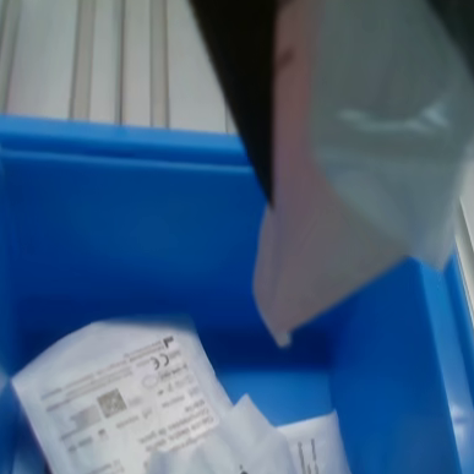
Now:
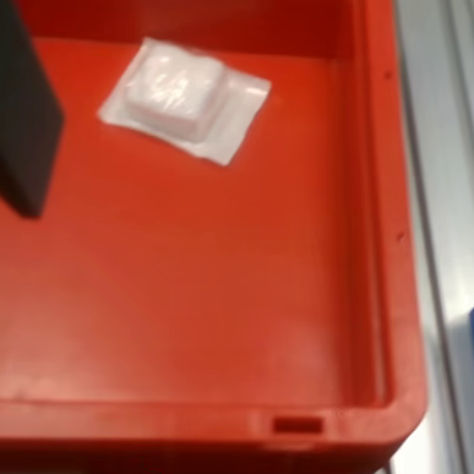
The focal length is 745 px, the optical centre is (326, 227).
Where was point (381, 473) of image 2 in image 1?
out of view
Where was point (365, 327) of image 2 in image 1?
out of view
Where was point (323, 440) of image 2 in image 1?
out of view
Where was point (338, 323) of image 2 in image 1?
out of view
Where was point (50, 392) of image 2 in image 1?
out of view
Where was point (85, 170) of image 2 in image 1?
out of view
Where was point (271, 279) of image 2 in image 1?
out of view
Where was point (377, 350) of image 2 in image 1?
out of view
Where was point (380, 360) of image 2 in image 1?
out of view
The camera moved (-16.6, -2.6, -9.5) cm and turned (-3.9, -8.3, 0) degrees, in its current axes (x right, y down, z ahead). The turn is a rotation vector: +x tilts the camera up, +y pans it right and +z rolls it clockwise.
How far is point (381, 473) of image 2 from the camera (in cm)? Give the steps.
Same point in image 1: out of view, so can't triangulate
Depth: about 38.1 cm
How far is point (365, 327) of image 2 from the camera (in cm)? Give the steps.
Same point in image 1: out of view, so can't triangulate
Depth: about 36.8 cm
